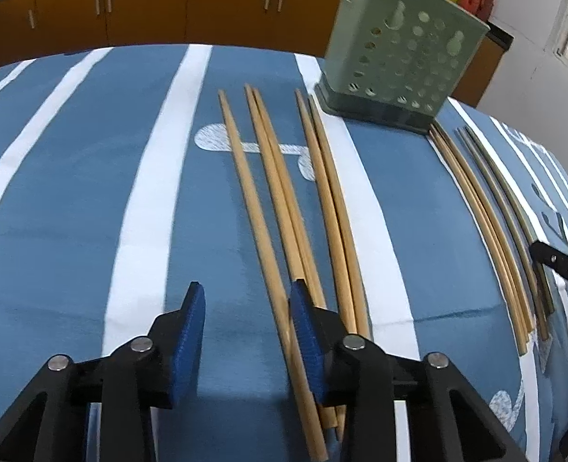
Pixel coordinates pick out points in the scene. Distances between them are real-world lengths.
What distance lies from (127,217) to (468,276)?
0.742 ft

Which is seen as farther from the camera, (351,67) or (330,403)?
(351,67)

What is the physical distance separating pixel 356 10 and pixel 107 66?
0.843ft

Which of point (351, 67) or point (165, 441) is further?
point (351, 67)

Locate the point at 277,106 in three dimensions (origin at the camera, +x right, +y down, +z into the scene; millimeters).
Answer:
(-4, -109, 236)

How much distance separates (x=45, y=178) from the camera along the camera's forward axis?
0.141 m

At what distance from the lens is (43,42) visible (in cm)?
77.3

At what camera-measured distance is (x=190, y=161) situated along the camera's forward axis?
17.6 cm

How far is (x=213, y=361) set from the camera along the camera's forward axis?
0.374 feet

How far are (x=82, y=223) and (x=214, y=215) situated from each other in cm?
7.7

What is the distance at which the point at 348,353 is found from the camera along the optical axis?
7.5 centimetres

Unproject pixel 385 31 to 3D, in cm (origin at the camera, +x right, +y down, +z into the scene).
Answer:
(8.6, -15.4, 17.8)

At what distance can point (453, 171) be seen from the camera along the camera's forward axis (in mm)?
245

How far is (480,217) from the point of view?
8.30 inches

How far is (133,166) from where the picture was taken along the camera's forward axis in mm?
163

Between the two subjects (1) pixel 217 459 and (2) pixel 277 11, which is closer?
(1) pixel 217 459

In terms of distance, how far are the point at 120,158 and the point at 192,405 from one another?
156mm
